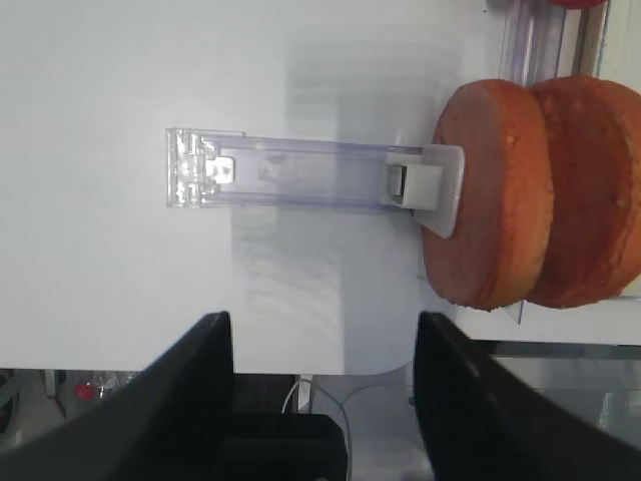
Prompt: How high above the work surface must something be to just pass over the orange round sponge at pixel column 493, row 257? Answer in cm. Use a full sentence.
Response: Measured up from the work surface, the highest point of the orange round sponge at pixel column 493, row 257 is at 10 centimeters.

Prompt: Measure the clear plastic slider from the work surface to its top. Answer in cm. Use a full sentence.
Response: The clear plastic slider rises 6 centimeters from the work surface.

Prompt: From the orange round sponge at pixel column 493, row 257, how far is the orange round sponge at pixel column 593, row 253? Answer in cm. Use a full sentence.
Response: Measured in 3D, the distance from the orange round sponge at pixel column 493, row 257 to the orange round sponge at pixel column 593, row 253 is 4 centimeters.

